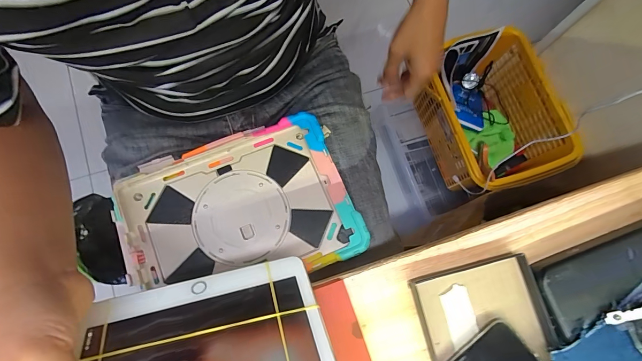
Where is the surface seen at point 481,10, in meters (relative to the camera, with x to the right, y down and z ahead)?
(0.622, -0.661, 1.256)

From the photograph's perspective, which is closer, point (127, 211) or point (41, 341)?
point (41, 341)

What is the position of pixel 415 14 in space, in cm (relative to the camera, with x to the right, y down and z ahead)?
(11.4, -20.0, 39.0)

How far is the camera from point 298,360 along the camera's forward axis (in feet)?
0.696

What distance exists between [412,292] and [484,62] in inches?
30.66

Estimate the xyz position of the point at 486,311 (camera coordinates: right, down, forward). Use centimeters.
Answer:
(13.6, 10.9, 26.8)

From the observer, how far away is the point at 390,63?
0.426 meters

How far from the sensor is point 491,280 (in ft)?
0.901

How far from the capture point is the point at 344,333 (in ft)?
0.839

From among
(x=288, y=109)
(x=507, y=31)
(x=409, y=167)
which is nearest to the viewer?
(x=288, y=109)

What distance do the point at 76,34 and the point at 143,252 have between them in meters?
0.236

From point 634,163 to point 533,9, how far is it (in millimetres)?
784

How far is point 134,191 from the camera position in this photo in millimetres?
380

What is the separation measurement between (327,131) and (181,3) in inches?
8.70

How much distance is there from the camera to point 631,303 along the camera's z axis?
0.251m

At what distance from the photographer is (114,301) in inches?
9.52

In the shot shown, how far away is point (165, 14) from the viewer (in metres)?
0.257

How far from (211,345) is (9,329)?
109mm

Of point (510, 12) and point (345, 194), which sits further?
point (510, 12)

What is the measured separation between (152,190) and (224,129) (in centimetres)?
11.5

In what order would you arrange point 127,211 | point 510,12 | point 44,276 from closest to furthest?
1. point 44,276
2. point 127,211
3. point 510,12

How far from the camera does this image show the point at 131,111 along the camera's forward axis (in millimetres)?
428

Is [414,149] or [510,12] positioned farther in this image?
[510,12]
